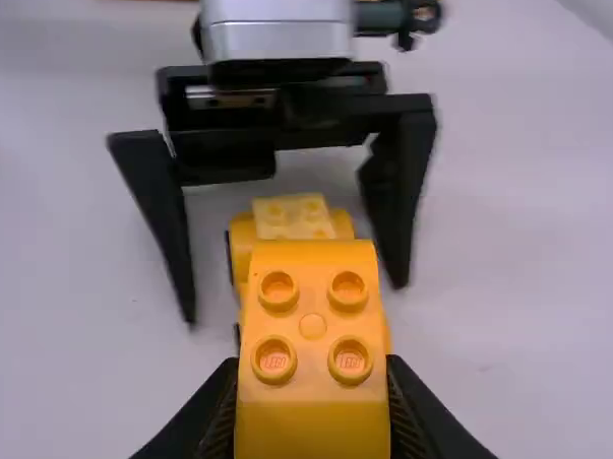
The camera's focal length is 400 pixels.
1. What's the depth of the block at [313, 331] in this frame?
93 millimetres.
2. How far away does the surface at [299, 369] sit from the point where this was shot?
89 millimetres.
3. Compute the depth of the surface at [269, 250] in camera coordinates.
106 millimetres.
